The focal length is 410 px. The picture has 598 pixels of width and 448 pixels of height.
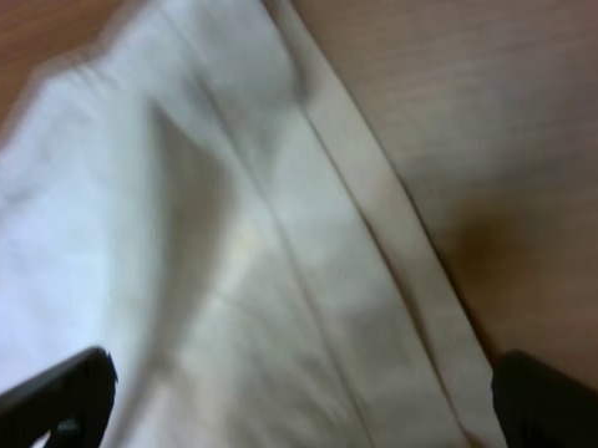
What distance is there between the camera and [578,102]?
12.1 centimetres

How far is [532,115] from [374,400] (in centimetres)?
11.1

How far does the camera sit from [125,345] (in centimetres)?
18.2

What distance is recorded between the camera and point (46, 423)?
72mm

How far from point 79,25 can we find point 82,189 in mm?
72

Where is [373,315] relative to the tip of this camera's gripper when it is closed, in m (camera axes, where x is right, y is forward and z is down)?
(0.026, 0.051, -0.001)

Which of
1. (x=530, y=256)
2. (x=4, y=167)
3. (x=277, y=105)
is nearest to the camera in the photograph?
(x=530, y=256)

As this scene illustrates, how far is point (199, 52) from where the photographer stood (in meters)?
0.16

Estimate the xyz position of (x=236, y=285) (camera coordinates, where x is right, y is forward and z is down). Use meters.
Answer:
(-0.025, 0.162, 0.025)

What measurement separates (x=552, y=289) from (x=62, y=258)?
0.20 meters

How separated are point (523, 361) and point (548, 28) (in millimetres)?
102

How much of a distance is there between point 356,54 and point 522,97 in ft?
0.18

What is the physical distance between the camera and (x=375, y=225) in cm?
14.3

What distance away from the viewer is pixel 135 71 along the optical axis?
0.556 ft

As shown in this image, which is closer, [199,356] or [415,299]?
[415,299]

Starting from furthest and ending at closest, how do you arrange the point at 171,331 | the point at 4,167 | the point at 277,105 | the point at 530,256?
the point at 4,167, the point at 171,331, the point at 277,105, the point at 530,256

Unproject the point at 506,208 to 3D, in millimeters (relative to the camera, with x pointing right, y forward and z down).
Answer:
(67, 129, -5)

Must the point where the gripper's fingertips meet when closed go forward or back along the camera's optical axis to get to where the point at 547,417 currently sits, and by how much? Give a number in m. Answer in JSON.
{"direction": "back", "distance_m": 0.020}

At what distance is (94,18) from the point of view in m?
0.17

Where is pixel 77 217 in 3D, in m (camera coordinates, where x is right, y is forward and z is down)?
(-0.101, 0.185, -0.003)

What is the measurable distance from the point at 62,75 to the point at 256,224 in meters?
0.12

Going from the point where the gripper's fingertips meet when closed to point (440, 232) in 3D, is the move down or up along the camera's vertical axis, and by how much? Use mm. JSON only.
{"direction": "up", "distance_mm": 32}

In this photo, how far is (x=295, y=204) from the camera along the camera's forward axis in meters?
0.15

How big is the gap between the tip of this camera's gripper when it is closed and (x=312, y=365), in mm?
63

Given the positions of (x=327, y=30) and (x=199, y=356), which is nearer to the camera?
(x=327, y=30)

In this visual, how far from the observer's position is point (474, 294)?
0.442 feet
